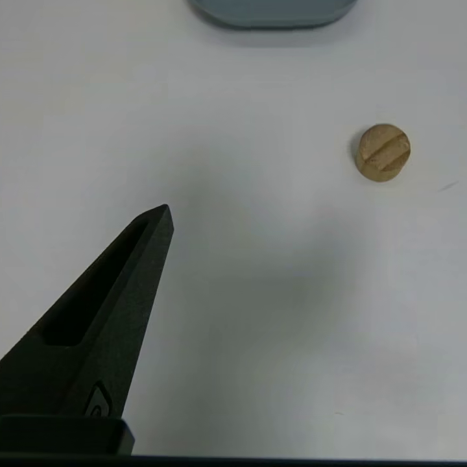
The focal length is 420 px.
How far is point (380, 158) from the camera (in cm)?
25.5
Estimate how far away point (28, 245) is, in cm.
27.1
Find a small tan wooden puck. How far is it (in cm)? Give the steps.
Position in the image: (383, 154)
Endpoints: (365, 176), (398, 128)
Apparent size = √((398 − 365)² + (176 − 128)²) = 58 px
True size ≈ 3.5 cm
Distance = focal length × true size ÷ apparent size = 420 × 3.5 ÷ 58 = 25.3 cm
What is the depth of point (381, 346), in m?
0.26
